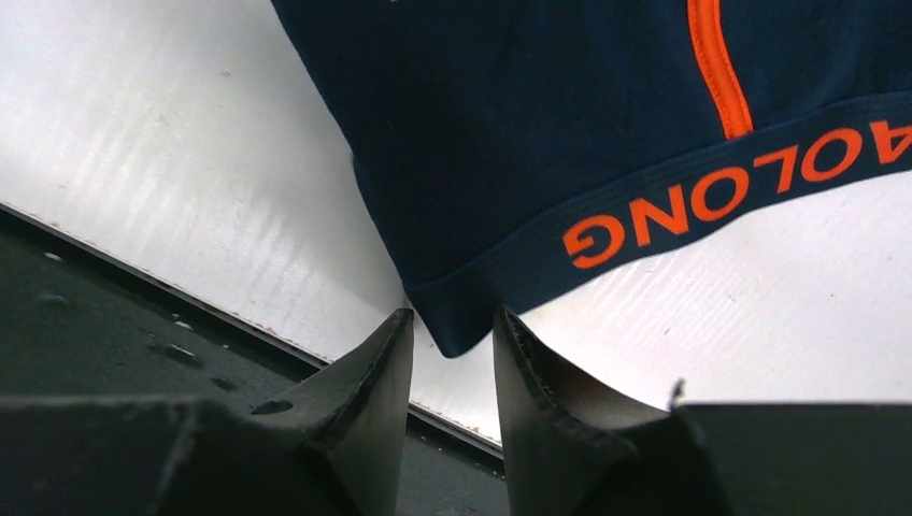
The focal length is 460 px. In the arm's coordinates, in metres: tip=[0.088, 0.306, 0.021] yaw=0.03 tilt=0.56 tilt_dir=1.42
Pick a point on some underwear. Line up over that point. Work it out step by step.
Underwear: pixel (571, 129)
Going straight down, the gripper lands at: (445, 311)
Offset right in the image: about 0.036 m
Offset up in the image: about 0.057 m
Image right, in the arm's axes = (cos(yaw), sin(yaw)) = (cos(0.03), sin(0.03)) = (1.000, 0.030)
Image up, in the arm's axes = (-sin(yaw), cos(yaw)) = (-0.030, 1.000)
Move = offset right * image right + offset up * image up = 0.036 * (1.000, 0.030) + 0.057 * (-0.030, 1.000) = (0.034, 0.058) m
Target = tip + move = (0.088, 0.306) + (0.034, 0.058) = (0.122, 0.364) m
Length of the move = sqrt(0.034^2 + 0.058^2) = 0.067 m
Already lined up (within 0.02 m)? 0.067 >= 0.02, so no
